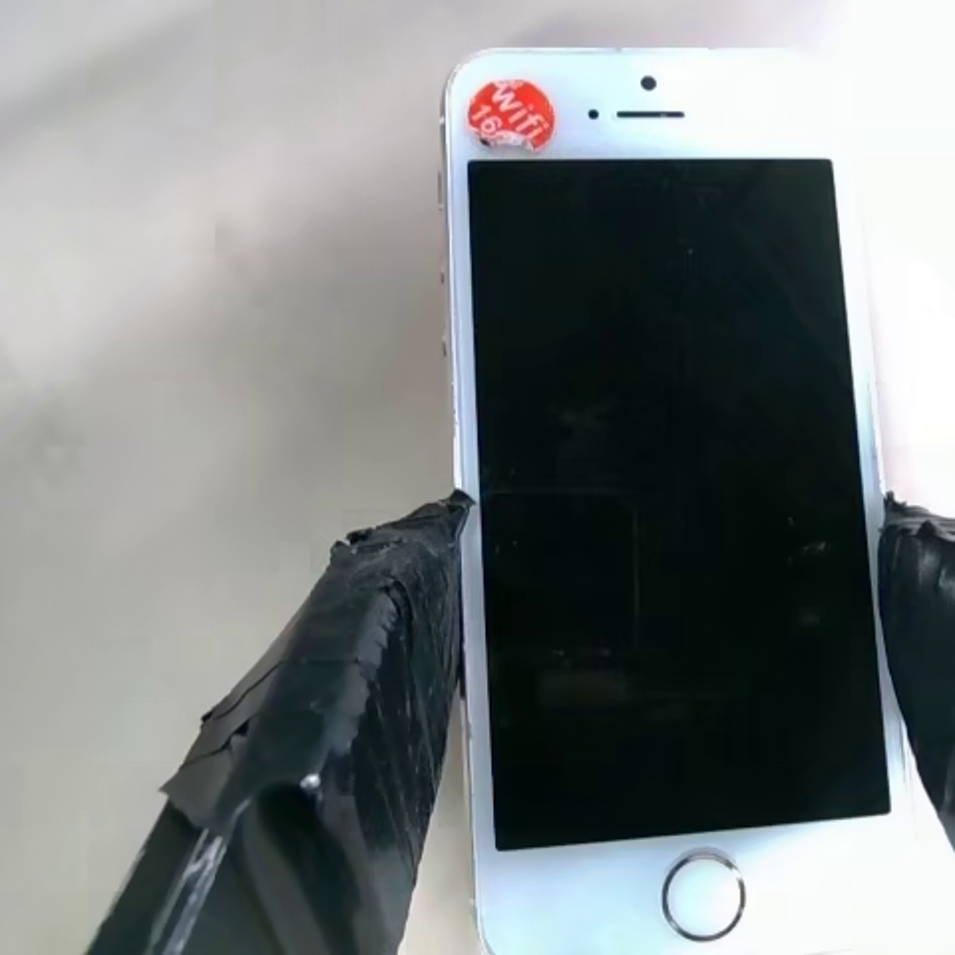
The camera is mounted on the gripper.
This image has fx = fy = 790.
Prompt: If a waterline drawn on the image rose steadily from its bottom edge, which of the white smartphone at pixel column 691, row 786 or the small red round sticker at pixel column 510, row 110 would it reach first?
Response: the white smartphone

Prompt: If the picture were reflected across its vertical centre line, is the small red round sticker at pixel column 510, row 110 then to the left or right of the white smartphone at pixel column 691, row 786?
Response: right

Prompt: To push the small red round sticker at pixel column 510, row 110 away from the white smartphone at pixel column 691, row 786, should I put my hand on the right or left side of the small red round sticker at pixel column 510, row 110, as seen from the camera?
Response: right

